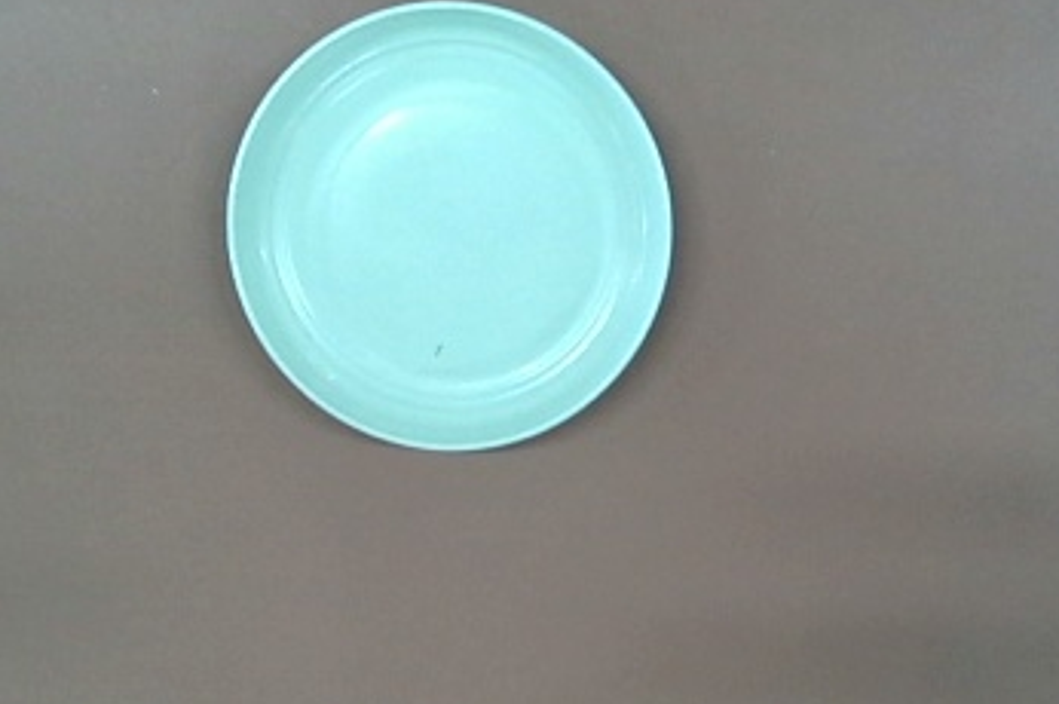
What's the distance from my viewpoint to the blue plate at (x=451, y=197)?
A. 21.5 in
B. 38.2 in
A

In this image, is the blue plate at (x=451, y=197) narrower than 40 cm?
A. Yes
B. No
A

